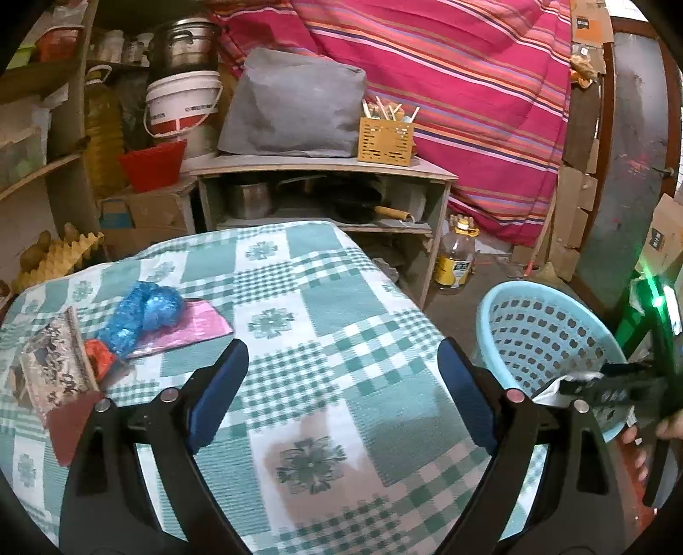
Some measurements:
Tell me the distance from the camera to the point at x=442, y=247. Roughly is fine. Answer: 1076 millimeters
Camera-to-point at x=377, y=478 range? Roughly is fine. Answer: 136 millimeters
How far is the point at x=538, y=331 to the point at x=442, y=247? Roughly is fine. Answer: 794 millimeters
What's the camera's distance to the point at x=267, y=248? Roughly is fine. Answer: 384 millimeters
